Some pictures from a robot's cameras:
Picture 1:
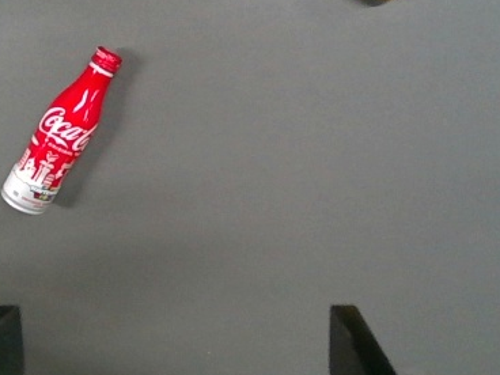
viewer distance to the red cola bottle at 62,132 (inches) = 20.9
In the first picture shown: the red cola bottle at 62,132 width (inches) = 2.0
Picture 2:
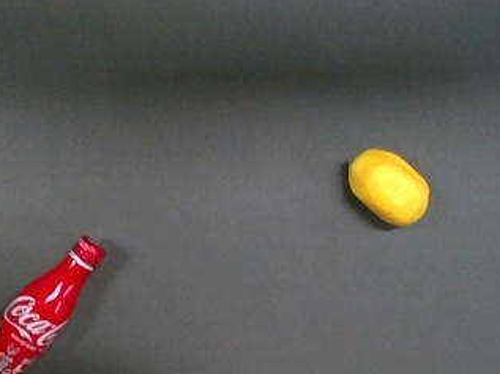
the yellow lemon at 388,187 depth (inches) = 21.7
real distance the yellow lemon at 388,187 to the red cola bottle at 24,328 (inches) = 14.0
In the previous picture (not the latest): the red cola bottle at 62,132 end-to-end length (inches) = 7.6
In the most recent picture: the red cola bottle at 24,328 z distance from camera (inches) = 21.9
